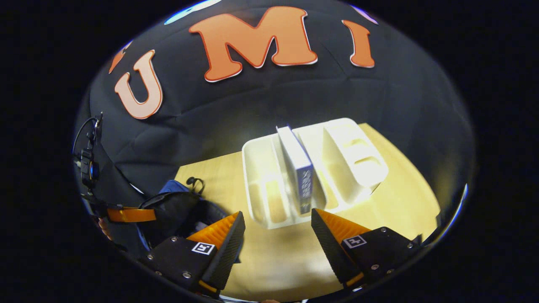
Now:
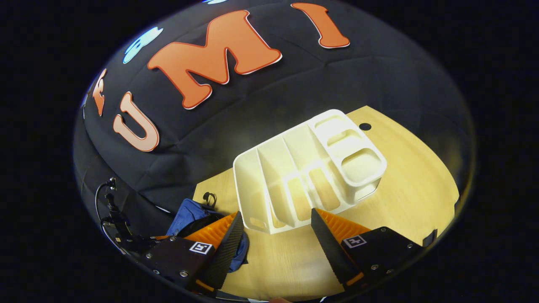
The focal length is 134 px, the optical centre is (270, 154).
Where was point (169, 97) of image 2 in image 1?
[194, 64]
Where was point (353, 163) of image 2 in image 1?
[361, 165]
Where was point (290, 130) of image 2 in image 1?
[307, 128]
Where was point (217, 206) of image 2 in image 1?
[205, 194]
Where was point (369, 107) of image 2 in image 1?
[368, 125]
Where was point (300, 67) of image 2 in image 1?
[327, 76]
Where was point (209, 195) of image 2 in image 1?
[197, 180]
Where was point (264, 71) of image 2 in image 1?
[297, 68]
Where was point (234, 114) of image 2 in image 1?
[251, 100]
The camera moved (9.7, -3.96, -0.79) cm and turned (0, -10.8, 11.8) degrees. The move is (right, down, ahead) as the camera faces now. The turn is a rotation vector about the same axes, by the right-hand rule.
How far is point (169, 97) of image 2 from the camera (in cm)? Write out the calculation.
In image 1: (194, 64)
Lens distortion: too large to triangulate
Estimated depth ≈ 30.8 cm
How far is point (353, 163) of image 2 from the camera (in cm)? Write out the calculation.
In image 1: (361, 165)
Lens distortion: too large to triangulate
Estimated depth ≈ 22.5 cm
